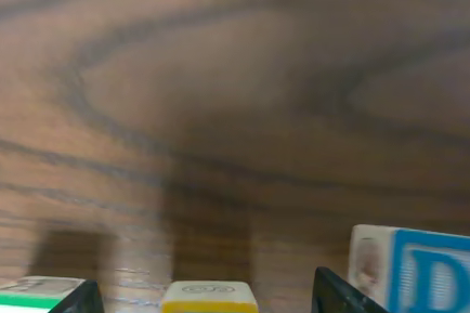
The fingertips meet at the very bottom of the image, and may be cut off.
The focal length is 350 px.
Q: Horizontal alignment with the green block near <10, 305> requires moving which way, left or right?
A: Left.
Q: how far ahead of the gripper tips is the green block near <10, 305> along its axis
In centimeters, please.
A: About 0.9 centimeters.
